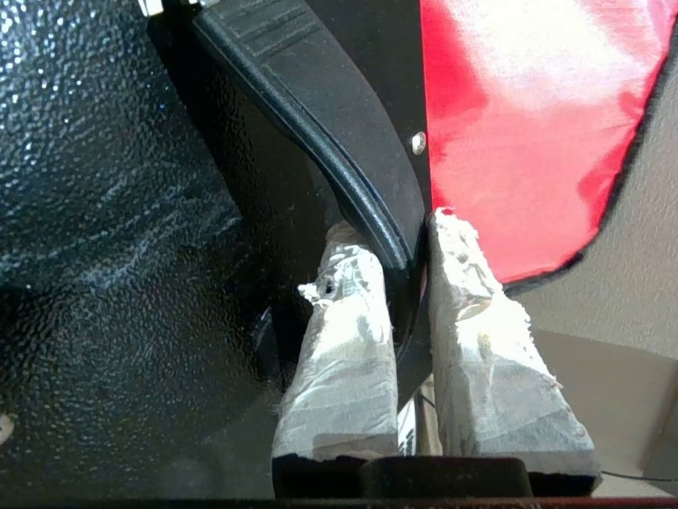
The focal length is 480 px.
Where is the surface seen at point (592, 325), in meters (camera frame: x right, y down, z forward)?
(0.214, 0.060, 0.390)

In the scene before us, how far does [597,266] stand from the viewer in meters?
0.357

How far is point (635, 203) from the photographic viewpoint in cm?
31.2

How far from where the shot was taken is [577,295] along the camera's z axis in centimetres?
38.4

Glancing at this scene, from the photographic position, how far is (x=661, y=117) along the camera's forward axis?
0.898ft

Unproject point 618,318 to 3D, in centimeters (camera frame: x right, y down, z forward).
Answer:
(22.5, 5.2, 37.1)

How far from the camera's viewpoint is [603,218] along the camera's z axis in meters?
0.333

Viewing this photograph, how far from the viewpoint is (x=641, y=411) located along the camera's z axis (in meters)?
0.408

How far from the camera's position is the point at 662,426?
0.403m

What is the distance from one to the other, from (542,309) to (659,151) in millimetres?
175

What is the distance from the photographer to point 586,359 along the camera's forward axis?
0.416 m
